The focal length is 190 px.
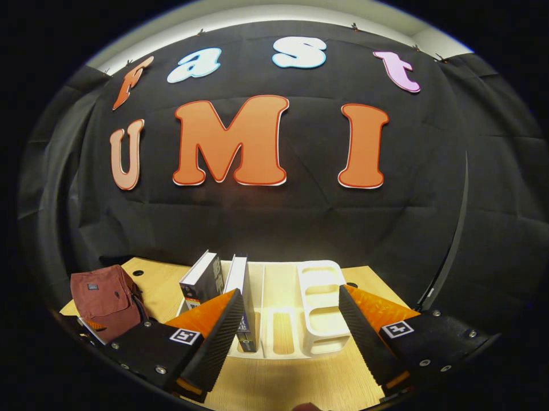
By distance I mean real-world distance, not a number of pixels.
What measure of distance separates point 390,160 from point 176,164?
0.662 metres

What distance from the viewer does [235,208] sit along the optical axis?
540mm

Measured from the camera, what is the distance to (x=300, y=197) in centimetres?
51.8

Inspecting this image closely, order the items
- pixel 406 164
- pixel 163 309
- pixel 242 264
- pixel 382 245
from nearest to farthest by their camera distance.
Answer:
pixel 242 264 → pixel 163 309 → pixel 406 164 → pixel 382 245

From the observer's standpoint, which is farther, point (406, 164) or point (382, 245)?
point (382, 245)

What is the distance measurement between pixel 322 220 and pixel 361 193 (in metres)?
0.151

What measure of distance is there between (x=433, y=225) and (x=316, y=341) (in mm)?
660

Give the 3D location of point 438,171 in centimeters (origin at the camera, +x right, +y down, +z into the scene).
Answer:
(61.2, -15.3, 47.3)

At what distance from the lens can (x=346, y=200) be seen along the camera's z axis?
20.35 inches

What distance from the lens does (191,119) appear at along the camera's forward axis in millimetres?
457

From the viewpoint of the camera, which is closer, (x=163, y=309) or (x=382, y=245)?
(x=163, y=309)

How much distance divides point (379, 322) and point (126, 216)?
2.856ft

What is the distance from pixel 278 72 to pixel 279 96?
116 millimetres

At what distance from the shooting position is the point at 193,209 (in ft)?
1.802

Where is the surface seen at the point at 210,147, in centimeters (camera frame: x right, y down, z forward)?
(-18.4, -18.7, 47.8)

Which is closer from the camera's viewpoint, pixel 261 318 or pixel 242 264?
pixel 242 264

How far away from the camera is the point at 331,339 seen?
0.721ft

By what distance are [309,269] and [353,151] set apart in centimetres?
38.0

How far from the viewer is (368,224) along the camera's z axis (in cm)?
54.9

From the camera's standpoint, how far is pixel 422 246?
0.559m

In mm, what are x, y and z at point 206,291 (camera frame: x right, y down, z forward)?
(-127, 176, 284)

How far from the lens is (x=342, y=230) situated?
0.563 metres

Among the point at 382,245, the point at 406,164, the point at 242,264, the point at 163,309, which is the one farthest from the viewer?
the point at 382,245
